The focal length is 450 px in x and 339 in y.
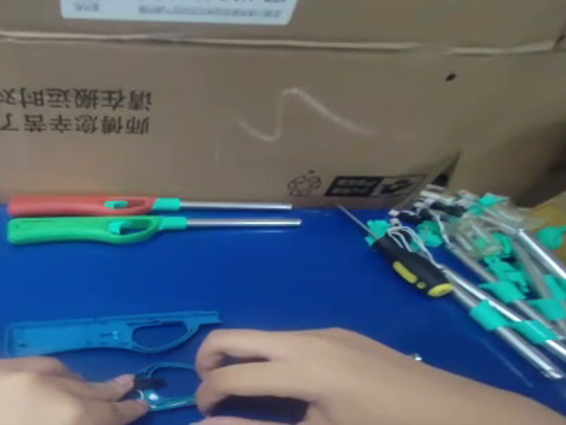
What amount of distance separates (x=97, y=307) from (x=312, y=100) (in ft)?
0.859

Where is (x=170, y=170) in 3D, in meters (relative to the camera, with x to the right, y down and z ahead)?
(-0.097, -0.052, 0.420)

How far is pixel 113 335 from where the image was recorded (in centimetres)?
27.8

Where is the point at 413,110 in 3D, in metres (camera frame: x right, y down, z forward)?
(0.090, -0.096, 0.452)

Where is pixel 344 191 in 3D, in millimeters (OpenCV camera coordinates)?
(52, -22, 503)

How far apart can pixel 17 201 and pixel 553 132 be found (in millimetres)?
469

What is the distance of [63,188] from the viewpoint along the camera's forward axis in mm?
392

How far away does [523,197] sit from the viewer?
608 mm

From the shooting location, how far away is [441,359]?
0.366 metres

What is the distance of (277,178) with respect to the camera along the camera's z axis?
463mm

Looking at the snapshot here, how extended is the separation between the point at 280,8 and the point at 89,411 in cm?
33.4

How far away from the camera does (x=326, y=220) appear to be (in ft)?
1.593

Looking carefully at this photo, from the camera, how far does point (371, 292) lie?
40.0 cm

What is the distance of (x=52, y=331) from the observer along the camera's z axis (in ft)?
0.869

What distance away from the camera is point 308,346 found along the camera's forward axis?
0.226 meters
